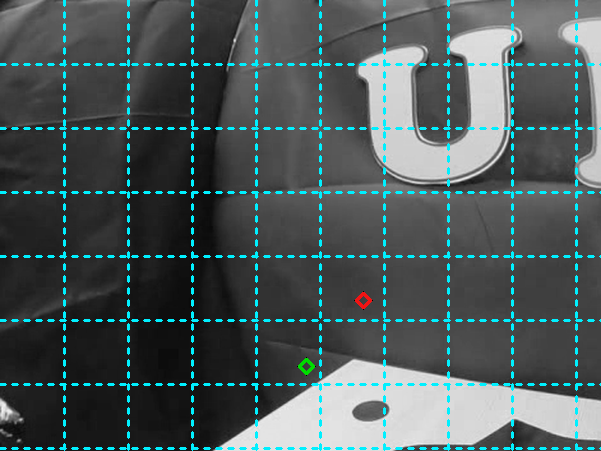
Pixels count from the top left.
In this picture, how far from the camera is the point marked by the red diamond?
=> 31.7 inches
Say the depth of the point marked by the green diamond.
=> 37.0 inches
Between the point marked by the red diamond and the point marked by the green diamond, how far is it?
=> 10.5 inches
